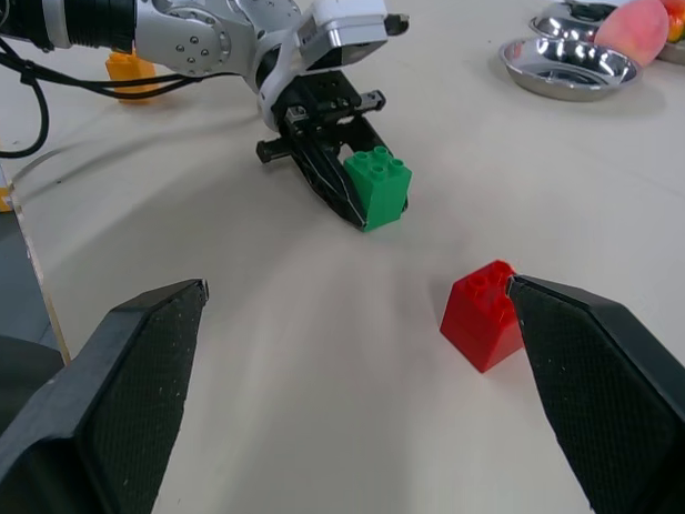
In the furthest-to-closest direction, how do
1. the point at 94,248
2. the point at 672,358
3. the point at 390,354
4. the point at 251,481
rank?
the point at 94,248 → the point at 390,354 → the point at 251,481 → the point at 672,358

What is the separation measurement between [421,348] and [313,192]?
0.151 metres

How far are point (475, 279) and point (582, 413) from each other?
0.135 meters

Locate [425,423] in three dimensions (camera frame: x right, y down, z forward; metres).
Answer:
(0.038, 0.076, 0.199)

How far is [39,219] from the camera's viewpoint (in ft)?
0.973

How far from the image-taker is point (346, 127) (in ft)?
1.028

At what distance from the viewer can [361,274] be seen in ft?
0.872

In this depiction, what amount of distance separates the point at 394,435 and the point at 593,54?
51.3cm

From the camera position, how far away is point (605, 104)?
0.446 meters

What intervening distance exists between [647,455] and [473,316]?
147mm

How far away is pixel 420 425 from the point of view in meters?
0.198

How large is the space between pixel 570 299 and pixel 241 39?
0.997 feet

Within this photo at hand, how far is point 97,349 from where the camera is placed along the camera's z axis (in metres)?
0.065

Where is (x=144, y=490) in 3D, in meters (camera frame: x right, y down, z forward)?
(-0.031, 0.037, 0.068)

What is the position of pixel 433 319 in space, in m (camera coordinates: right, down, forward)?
(0.050, 0.034, 0.241)

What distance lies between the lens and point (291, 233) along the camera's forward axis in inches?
11.56

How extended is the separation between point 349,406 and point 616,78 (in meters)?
0.472

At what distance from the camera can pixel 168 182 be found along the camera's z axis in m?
0.335

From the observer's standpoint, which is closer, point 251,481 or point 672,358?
point 672,358

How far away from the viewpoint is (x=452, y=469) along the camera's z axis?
0.603 ft

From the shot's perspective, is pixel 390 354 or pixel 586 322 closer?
pixel 586 322

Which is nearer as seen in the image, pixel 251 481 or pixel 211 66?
pixel 251 481

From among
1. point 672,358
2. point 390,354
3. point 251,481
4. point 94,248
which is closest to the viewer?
point 672,358
